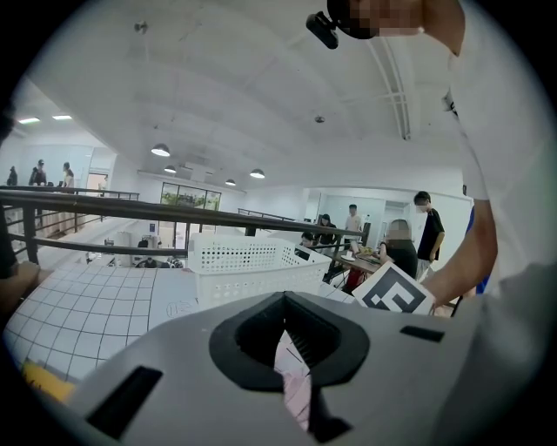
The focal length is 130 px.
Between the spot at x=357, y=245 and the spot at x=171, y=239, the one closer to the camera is the spot at x=357, y=245.
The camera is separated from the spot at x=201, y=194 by 6.29 m.
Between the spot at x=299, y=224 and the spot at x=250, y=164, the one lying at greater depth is the spot at x=250, y=164.
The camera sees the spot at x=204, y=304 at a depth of 0.17 m.
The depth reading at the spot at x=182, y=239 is 6.41 m.
